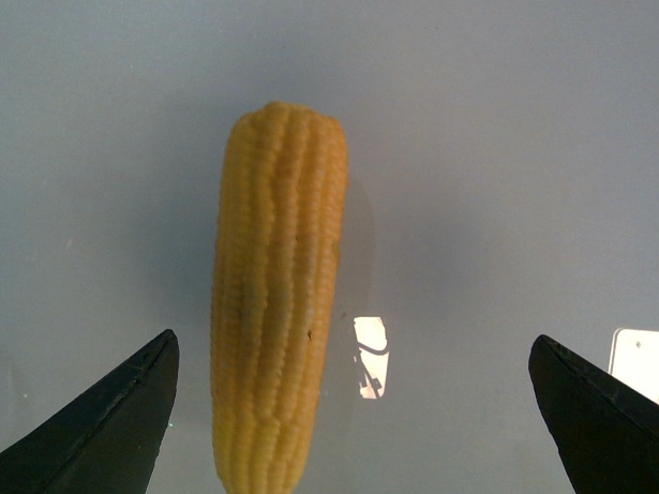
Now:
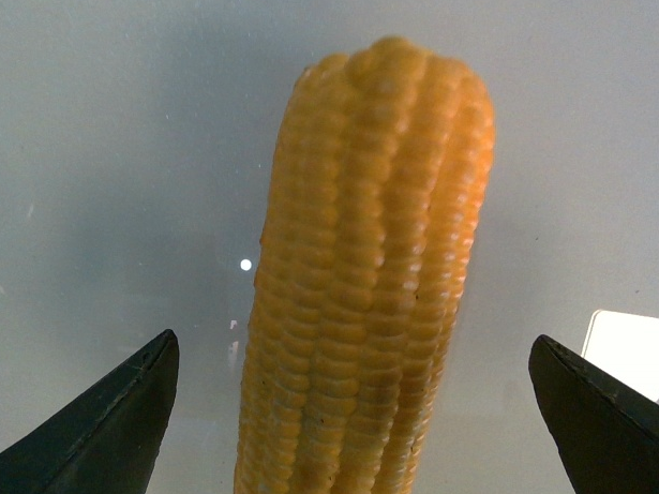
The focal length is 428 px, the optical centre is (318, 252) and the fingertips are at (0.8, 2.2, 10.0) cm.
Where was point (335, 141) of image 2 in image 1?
[246, 158]
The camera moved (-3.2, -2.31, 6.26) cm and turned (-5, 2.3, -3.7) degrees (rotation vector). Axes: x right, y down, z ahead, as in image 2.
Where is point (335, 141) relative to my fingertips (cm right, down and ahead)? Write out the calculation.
In image 1: (246, 158)
Lens distortion: small
With the camera's turn undone = (246, 158) rotated by (5, -2.3, 3.7) degrees = (234, 112)
Shift in x = 234 - 335 = -101 px
Pixels from centre = 234 - 318 = -84 px
Depth = (focal length * move right - pixels from centre * move ahead) / shift = (428 * (-3.2) - (-84) * 6.26) / (-101) = (-1369.6 - (-525.84)) / (-101) = -843.76 / (-101) = 8.4 cm
Right of the camera = (x - centre x) * depth / focal length = (335 - 318) * 8.4 / 428 = 0.3 cm
Down from the camera = (y - centre y) * depth / focal length = (141 - 252) * 8.4 / 428 = -2.2 cm
Offset = (right, down, depth) - fingertips = (0.3, -2.2, 8.4) - (0.8, 2.2, 10.0) = (-0.5, -4.4, -1.6) cm
Is that point where the fingertips would close? no
